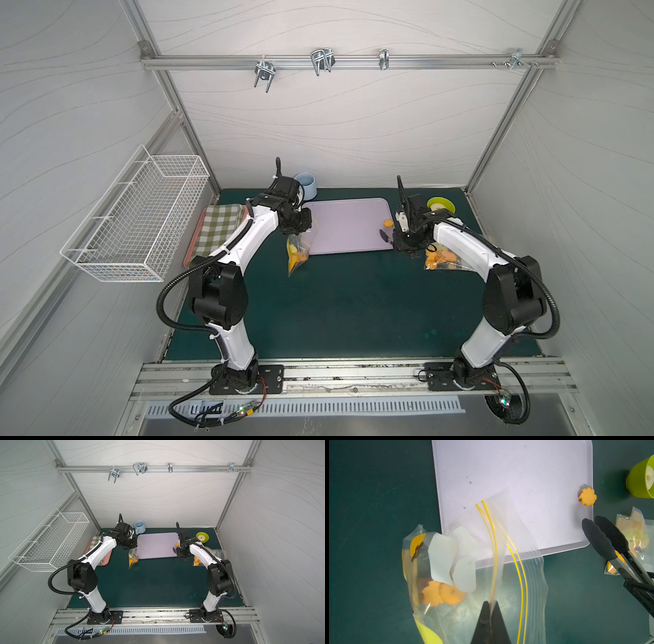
[request] Of the spot at <565, 629> and the spot at <509, 576>, which one is farther from the camera?
[1] the spot at <509, 576>
[2] the spot at <565, 629>
[reply] 2
[request] Say the depth of the resealable bag at <526, 585>.
[1] 41.1 cm
[2] 14.2 cm
[3] 20.3 cm
[4] 28.9 cm
[reply] 4
[request] camera distance: the spot at <550, 514> less than the spot at <410, 444>?
[1] No
[2] Yes
[reply] 1
[request] The spot at <633, 445> or the spot at <568, 526>: which one is farther away from the camera?
[1] the spot at <633, 445>
[2] the spot at <568, 526>
[reply] 1
[request] For this image, determine the depth of the spot at <634, 447>.
[1] 39.4 cm
[2] 23.9 cm
[reply] 1
[request] What's the straight distance from the resealable bag at <526, 585> over to the spot at <550, 514>?
[1] 24.9 cm
[2] 10.8 cm
[3] 37.9 cm
[4] 16.4 cm
[reply] 4
